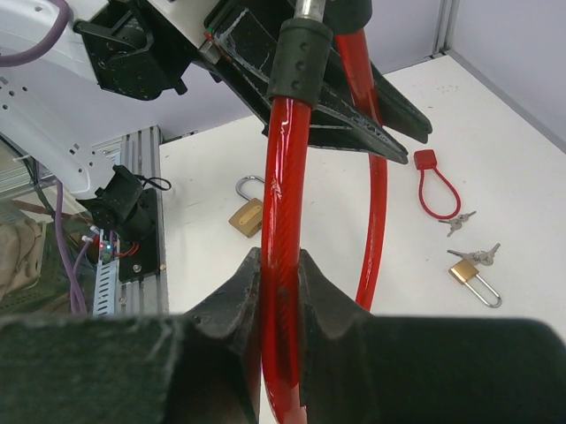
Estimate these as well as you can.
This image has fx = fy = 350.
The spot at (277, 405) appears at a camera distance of 12.0 cm.
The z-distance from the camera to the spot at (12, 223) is 92.9 cm.
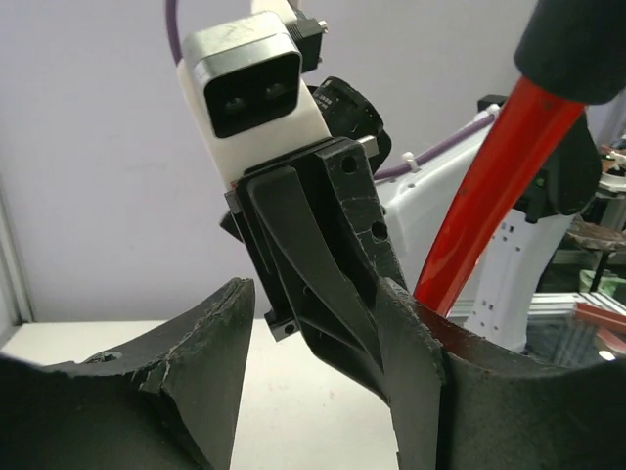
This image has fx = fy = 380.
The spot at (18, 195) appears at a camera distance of 64.6 cm.
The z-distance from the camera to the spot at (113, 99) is 60.7 cm.
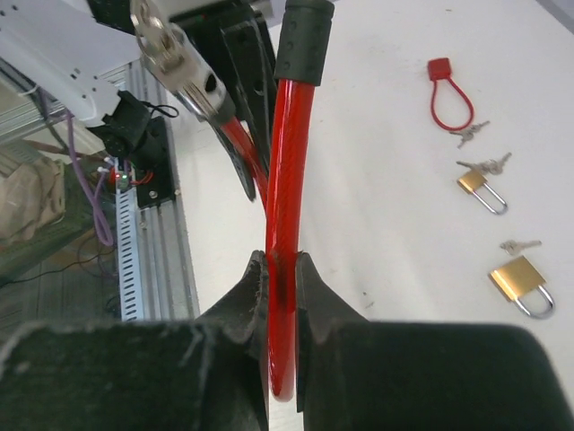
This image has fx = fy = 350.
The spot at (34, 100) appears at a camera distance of 78.3 cm.
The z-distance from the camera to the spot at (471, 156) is 51.3 cm.
